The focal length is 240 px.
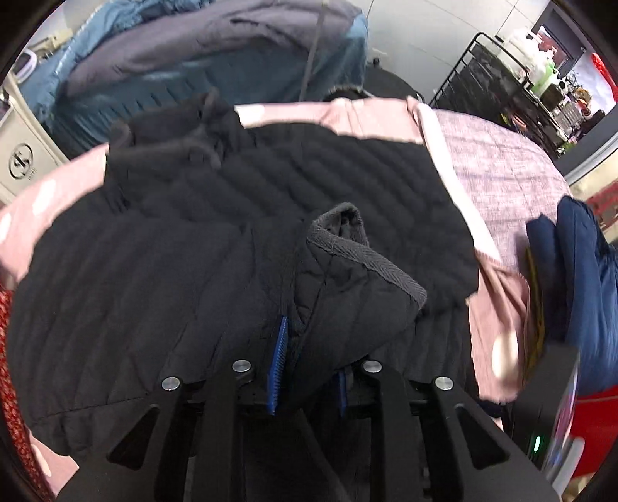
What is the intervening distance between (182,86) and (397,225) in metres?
0.792

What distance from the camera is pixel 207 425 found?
0.151 ft

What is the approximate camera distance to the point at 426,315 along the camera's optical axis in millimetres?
164

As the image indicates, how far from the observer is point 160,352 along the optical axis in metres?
0.117

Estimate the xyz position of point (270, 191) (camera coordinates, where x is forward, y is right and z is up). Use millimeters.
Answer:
(177, -30, 53)

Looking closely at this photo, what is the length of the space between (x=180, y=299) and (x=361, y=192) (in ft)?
0.519

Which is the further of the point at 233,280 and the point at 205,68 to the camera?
the point at 205,68

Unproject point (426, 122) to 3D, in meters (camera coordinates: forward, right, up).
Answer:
(0.321, 0.203, 0.236)

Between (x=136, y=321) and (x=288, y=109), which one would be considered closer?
(x=136, y=321)

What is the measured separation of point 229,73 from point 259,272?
684 millimetres

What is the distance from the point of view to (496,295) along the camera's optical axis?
248 mm

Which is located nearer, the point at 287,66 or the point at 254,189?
the point at 254,189

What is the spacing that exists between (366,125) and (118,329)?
0.385 meters

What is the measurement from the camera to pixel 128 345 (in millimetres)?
115

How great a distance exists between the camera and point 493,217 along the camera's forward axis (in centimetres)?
28.9

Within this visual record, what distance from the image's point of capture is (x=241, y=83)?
21.42 inches

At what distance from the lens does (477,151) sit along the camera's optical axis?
0.329 m

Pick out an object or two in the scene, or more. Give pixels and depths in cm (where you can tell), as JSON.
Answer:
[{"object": "black wire rack", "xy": [498, 77]}, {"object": "pink sheet", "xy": [371, 116], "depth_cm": 32.2}, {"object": "black quilted jacket", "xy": [240, 239], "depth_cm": 15.3}, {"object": "navy garment", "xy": [579, 278]}]
